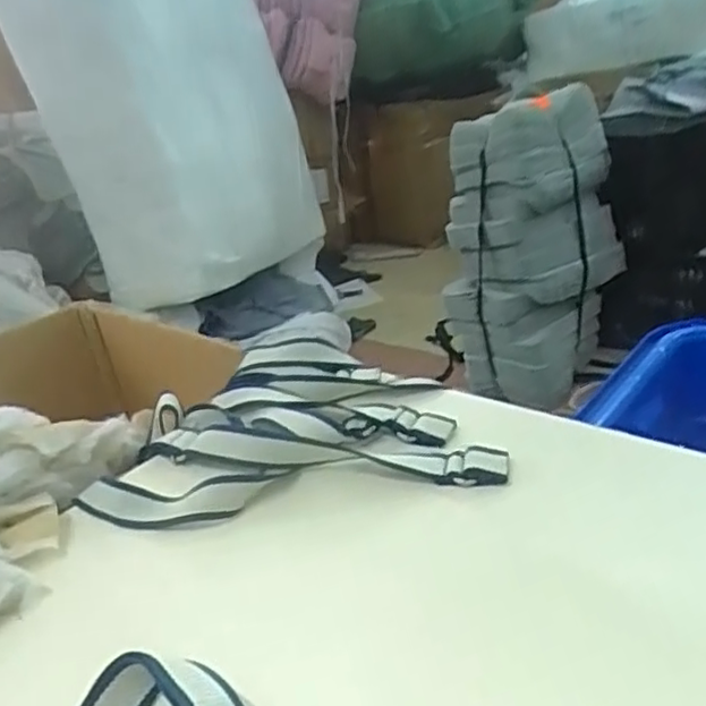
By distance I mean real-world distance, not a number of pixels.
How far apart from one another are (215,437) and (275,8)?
2190mm

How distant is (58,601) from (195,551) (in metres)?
0.100

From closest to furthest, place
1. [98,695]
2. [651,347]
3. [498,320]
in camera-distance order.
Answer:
[98,695] → [651,347] → [498,320]

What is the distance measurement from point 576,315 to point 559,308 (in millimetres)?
133

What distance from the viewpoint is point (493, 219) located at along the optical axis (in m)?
1.944

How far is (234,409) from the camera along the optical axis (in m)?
0.699

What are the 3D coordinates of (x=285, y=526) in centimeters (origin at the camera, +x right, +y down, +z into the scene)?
(-5.1, 13.0, 55.8)

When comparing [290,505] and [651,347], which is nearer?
[290,505]

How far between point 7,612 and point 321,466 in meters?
0.246

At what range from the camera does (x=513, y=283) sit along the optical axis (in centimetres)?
203.3

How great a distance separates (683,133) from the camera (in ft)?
6.750

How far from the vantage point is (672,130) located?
208.2cm

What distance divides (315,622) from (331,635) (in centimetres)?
1.4

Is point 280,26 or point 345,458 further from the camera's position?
point 280,26

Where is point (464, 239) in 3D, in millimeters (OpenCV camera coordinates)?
(315, -321, 2110)

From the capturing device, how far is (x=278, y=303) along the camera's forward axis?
2840 millimetres

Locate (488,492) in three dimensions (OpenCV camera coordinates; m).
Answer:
(0.100, 0.103, 0.549)

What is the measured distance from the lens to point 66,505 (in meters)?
0.629

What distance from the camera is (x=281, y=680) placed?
0.498m

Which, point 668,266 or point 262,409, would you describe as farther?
point 668,266

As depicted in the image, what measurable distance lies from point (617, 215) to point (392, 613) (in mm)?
1892

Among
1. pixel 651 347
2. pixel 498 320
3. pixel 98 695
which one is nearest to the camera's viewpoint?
pixel 98 695

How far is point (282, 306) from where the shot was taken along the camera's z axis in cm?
286.1
